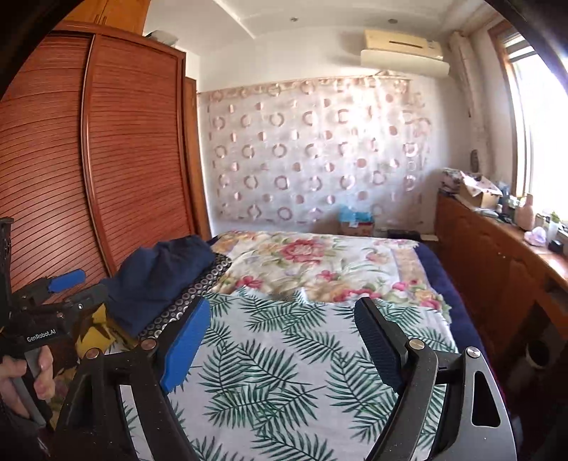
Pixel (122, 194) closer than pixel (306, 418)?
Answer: No.
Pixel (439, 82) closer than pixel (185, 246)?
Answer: No.
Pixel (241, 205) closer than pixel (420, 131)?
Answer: No.
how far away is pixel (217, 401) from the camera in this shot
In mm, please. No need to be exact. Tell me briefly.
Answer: Depth: 238 mm.
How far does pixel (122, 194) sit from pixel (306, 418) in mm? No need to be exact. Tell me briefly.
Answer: 1034 mm or so.
